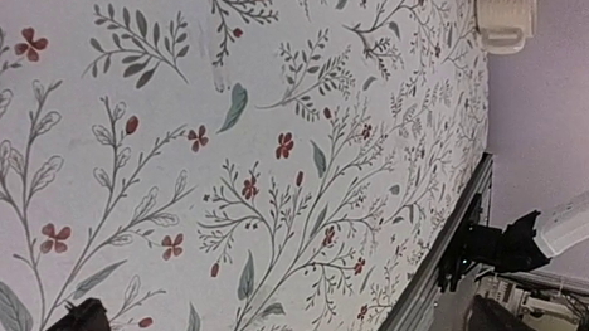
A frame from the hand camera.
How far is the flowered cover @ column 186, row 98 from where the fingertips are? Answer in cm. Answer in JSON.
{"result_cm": 12.7}
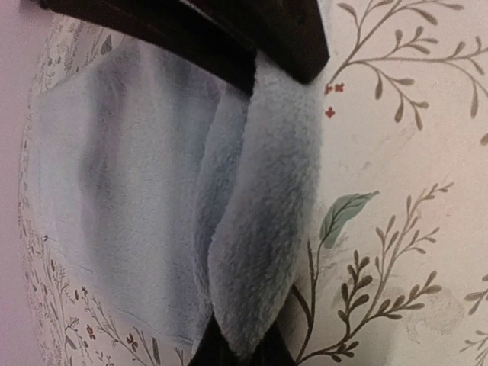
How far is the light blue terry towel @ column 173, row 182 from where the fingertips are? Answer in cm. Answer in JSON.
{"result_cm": 6.5}
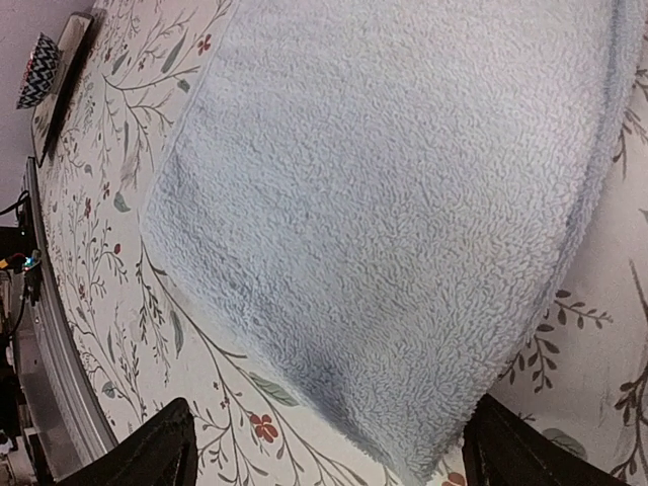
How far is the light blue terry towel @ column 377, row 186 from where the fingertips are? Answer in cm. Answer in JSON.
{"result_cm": 7.3}
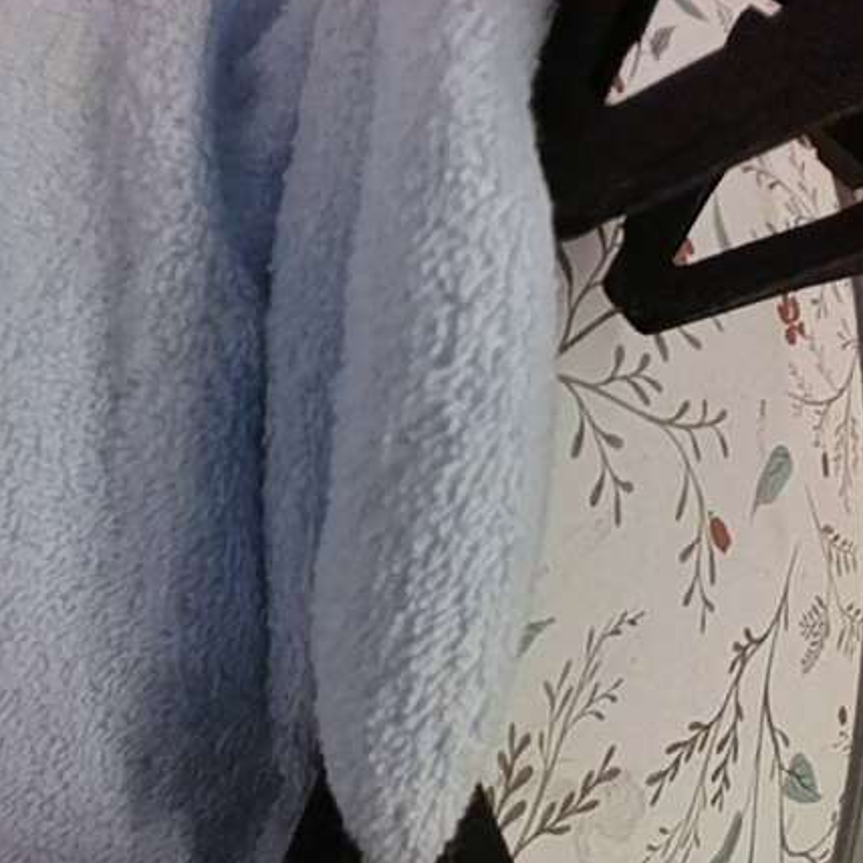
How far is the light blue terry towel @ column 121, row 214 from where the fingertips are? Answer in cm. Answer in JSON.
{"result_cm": 8.9}
